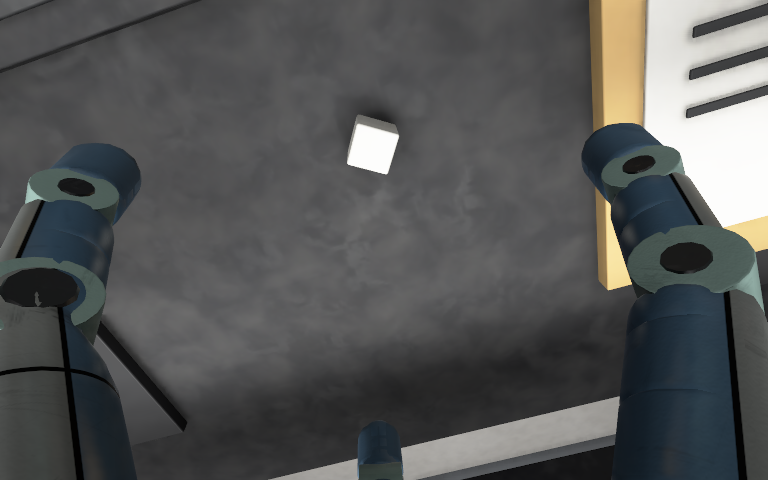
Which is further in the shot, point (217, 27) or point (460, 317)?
point (460, 317)

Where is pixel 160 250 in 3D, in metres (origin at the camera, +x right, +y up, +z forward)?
(-0.214, -0.010, 0.383)

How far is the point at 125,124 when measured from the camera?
325 millimetres

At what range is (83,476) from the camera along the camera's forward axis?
4.7cm

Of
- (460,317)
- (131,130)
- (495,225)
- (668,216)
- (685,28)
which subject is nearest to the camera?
(668,216)

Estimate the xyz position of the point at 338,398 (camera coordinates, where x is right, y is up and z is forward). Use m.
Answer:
(-0.057, -0.197, 0.498)

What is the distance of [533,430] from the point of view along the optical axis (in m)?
1.847

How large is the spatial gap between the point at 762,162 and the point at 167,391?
64.7 cm

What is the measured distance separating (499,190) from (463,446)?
6.013 ft

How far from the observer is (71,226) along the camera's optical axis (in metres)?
0.078

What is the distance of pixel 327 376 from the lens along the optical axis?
1.568 ft

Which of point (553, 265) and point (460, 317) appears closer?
point (553, 265)

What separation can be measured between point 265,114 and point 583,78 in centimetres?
26.2

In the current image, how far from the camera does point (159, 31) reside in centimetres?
29.4

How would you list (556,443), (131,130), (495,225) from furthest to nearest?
(556,443)
(495,225)
(131,130)

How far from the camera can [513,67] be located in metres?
0.320

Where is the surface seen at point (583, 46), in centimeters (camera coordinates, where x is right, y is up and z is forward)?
(15.7, 15.3, 31.6)

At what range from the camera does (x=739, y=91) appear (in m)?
0.315

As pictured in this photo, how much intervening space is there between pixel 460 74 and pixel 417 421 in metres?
0.426

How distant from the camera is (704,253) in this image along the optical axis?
0.066 metres

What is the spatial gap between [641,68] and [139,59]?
1.255ft

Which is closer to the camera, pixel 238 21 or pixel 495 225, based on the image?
pixel 238 21
